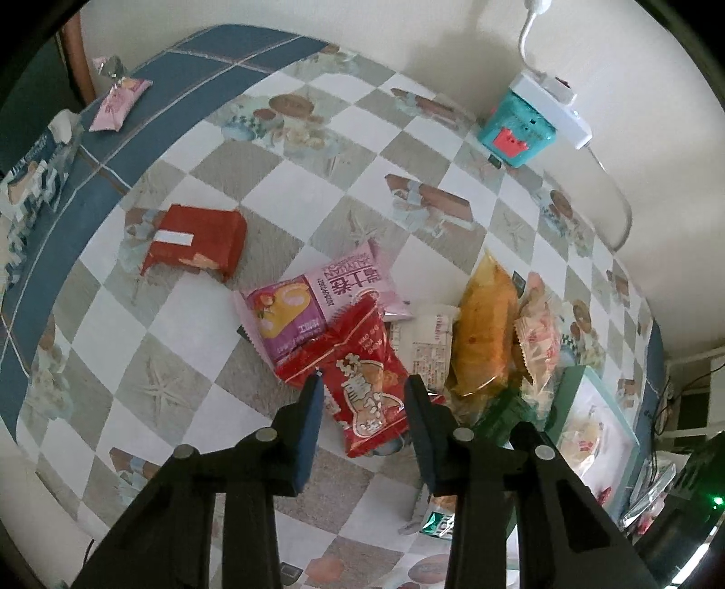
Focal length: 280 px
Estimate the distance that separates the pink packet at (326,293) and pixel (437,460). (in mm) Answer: 117 mm
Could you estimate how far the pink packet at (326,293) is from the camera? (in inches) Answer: 6.5 in
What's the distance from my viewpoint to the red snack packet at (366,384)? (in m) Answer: 0.153 m
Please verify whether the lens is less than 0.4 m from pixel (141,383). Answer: Yes
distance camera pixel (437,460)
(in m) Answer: 0.069 m
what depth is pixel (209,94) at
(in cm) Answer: 21.4 cm
